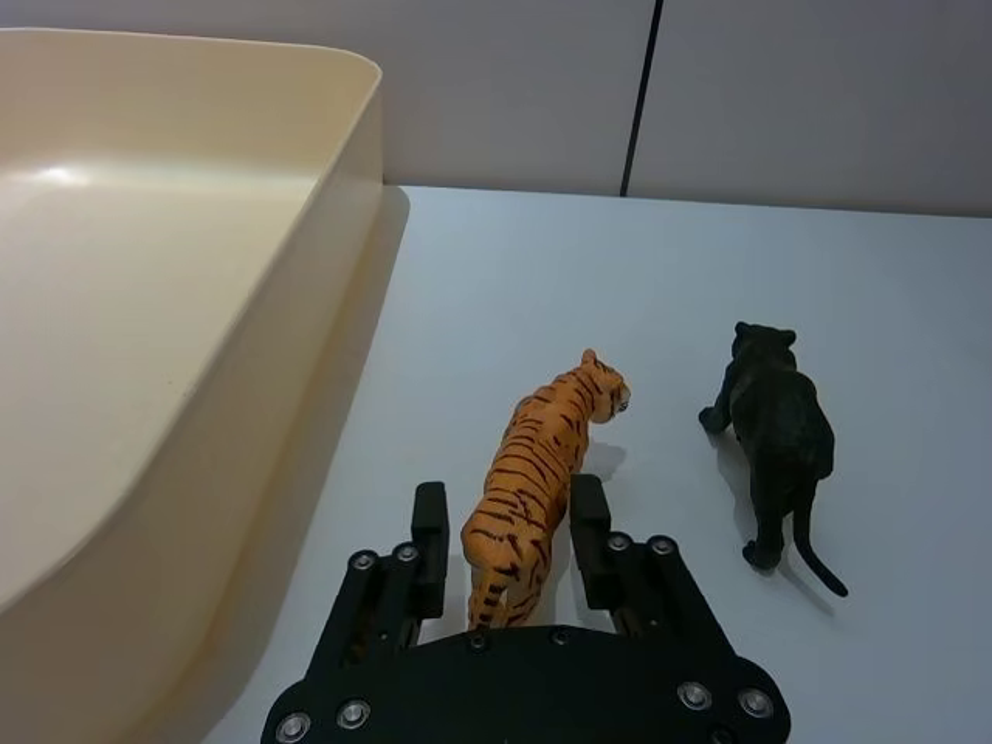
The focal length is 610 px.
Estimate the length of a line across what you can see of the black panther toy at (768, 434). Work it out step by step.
True span ≈ 9.3 cm
Opposite edges: (735, 329), (813, 574)
Apparent span = √((813 − 735)² + (574 − 329)²) = 257 px
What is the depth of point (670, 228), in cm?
37.4
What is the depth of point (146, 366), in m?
0.275
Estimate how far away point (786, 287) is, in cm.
33.8
